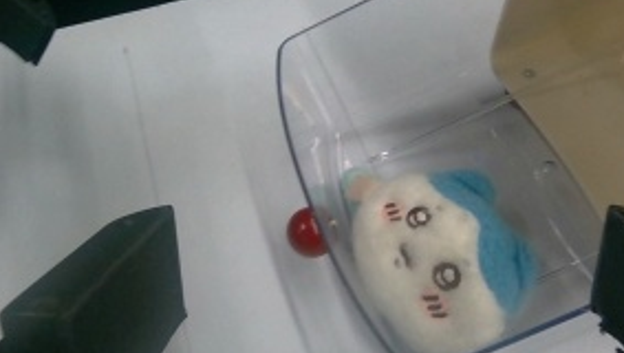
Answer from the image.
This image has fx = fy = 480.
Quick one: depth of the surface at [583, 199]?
192mm.
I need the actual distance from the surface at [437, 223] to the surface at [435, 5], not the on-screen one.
163mm.
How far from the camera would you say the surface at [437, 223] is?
147mm.
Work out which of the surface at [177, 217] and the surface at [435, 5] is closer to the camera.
The surface at [177, 217].
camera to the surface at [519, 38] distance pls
205mm.
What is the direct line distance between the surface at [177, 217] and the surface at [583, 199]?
170mm.
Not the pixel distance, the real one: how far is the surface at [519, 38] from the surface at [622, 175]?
72mm.
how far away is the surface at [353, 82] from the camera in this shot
238mm.
